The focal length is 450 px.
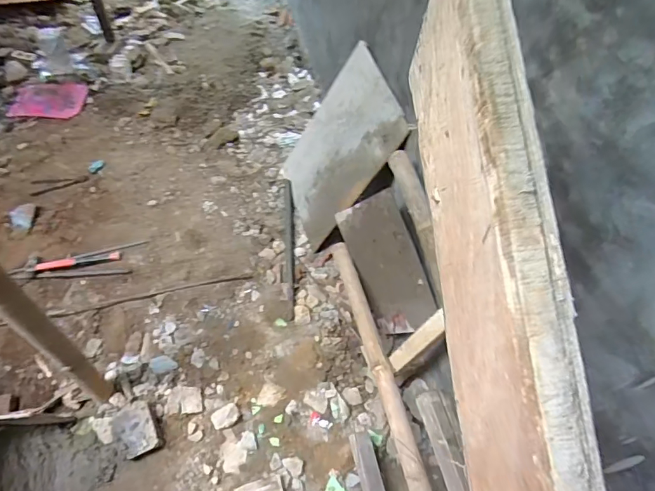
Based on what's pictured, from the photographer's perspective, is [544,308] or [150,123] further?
[150,123]

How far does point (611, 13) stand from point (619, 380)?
0.578 meters

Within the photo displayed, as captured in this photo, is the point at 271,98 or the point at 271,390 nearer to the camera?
the point at 271,390

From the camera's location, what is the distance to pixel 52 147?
2077 mm

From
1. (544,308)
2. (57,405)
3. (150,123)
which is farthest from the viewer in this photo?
(150,123)

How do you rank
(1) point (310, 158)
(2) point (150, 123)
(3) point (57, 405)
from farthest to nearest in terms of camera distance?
(2) point (150, 123) → (1) point (310, 158) → (3) point (57, 405)

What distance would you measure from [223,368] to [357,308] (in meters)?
0.495

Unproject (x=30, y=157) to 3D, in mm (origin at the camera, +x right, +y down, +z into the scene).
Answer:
(-1331, -394, 2029)

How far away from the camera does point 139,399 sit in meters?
1.412

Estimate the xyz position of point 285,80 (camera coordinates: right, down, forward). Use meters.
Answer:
(-0.238, -0.929, 2.556)

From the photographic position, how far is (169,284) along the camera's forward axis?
1.670 meters

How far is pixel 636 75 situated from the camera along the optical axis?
64.0cm

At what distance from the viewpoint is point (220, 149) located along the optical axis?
217.4cm

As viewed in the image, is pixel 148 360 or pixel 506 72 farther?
pixel 148 360

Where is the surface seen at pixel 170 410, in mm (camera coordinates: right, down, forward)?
(-496, 522, 1429)

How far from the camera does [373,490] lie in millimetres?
1258

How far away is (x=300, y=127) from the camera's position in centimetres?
227.3

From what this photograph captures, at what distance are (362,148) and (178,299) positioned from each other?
2.821 ft

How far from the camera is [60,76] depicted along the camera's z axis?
93.52 inches

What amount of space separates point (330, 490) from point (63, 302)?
1.114 m

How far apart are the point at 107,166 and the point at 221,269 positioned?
0.771 m

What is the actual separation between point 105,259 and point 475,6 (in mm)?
1670

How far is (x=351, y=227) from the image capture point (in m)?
1.591
